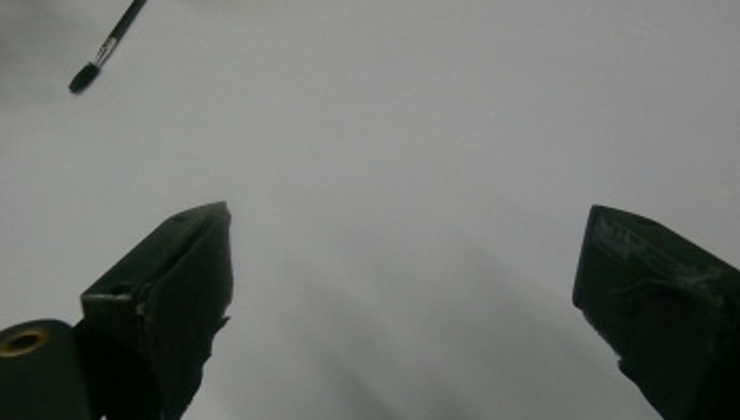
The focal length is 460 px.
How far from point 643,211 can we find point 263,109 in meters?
0.20

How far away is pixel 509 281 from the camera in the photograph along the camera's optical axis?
0.19m

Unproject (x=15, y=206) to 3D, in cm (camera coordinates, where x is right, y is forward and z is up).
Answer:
(-18.0, 22.6, 0.2)

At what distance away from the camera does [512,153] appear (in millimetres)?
231

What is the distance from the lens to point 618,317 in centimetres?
8.4

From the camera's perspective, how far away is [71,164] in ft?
0.80

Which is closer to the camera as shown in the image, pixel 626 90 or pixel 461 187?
pixel 461 187

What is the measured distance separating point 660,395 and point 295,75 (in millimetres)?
251

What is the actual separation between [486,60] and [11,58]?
12.62 inches

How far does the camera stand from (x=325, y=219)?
0.21m

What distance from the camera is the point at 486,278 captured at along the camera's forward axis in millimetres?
190

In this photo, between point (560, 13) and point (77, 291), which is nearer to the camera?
point (77, 291)

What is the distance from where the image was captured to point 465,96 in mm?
259

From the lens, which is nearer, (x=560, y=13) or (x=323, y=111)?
(x=323, y=111)

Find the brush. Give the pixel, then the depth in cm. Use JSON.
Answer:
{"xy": [119, 28], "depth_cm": 31.9}

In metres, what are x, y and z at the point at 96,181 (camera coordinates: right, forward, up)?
(-0.143, 0.234, 0.015)

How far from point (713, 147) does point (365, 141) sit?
16.9 centimetres

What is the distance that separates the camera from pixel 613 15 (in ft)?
0.98
